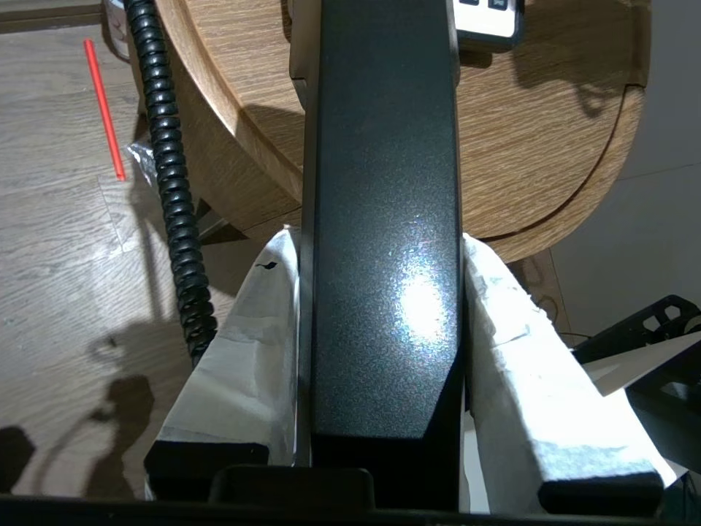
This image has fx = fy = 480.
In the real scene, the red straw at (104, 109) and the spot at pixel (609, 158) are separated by 75.3 cm, point to point.
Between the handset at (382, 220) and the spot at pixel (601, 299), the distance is 117.9 cm.
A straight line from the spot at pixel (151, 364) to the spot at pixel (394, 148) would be 79.1 cm long.
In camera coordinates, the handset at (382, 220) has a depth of 10.2 cm.
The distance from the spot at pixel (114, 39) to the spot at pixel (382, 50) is 84.5 cm.
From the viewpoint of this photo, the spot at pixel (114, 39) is 77.9 cm away.
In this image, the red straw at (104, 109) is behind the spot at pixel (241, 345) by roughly 69.6 cm.
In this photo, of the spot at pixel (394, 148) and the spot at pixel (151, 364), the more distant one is the spot at pixel (151, 364).
